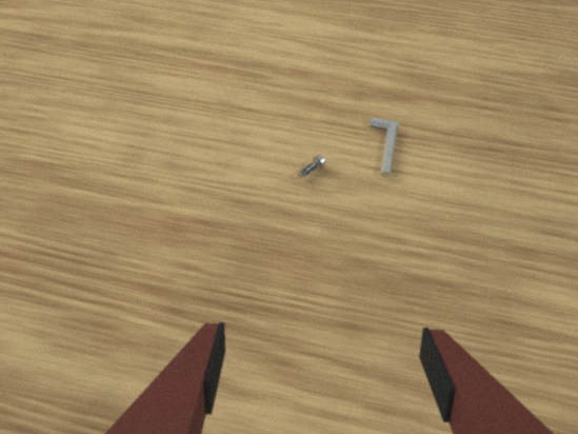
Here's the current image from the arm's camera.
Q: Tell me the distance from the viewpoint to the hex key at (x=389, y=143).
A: 36.8 cm
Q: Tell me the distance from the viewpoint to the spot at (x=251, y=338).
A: 28.4 cm
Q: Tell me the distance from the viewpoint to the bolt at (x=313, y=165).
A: 35.0 cm
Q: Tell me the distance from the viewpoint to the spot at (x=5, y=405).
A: 25.5 cm
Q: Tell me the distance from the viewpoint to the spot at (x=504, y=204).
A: 35.0 cm
